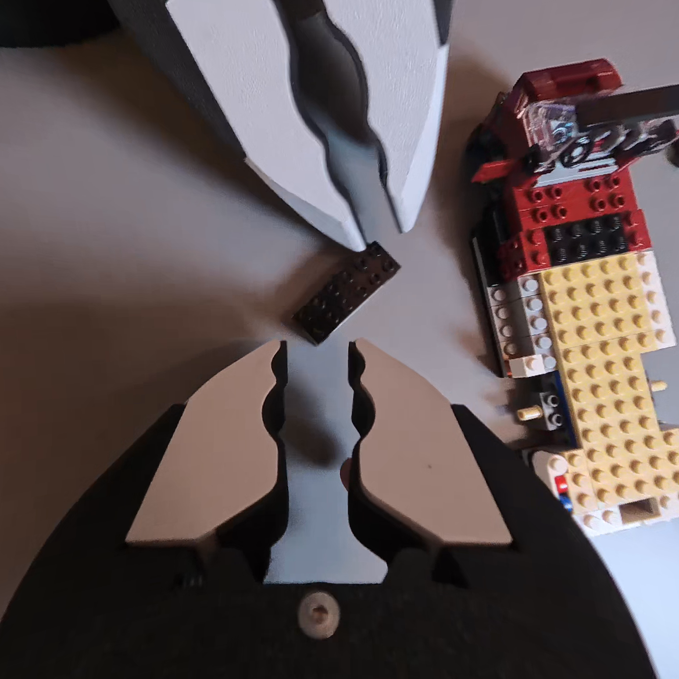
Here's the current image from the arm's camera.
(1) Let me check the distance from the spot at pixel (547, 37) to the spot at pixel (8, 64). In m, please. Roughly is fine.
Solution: 0.25 m
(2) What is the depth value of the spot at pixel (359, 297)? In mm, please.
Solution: 151 mm
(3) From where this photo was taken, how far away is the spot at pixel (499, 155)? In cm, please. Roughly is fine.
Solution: 15 cm
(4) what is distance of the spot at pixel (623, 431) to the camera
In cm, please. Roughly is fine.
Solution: 15 cm
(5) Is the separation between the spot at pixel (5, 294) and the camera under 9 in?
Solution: yep
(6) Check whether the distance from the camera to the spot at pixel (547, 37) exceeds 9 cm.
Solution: yep
